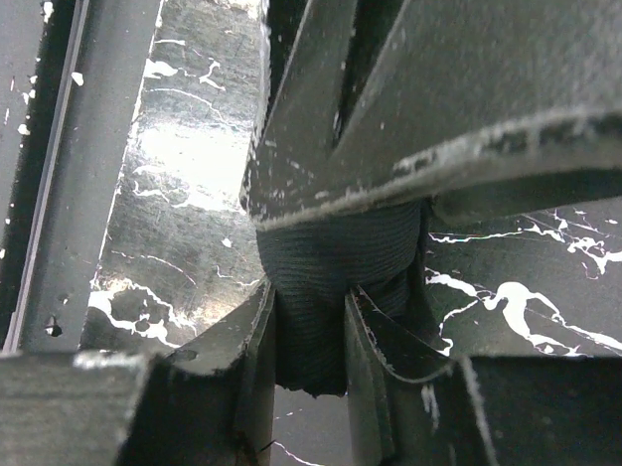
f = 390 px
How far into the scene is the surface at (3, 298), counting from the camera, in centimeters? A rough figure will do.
The surface at (3, 298) sits about 18 centimeters away.

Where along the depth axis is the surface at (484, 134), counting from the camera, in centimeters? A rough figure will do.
Close to 4 centimeters.

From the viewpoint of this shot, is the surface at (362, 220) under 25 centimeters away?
yep

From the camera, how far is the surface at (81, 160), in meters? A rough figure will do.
I'd say 0.17 meters.

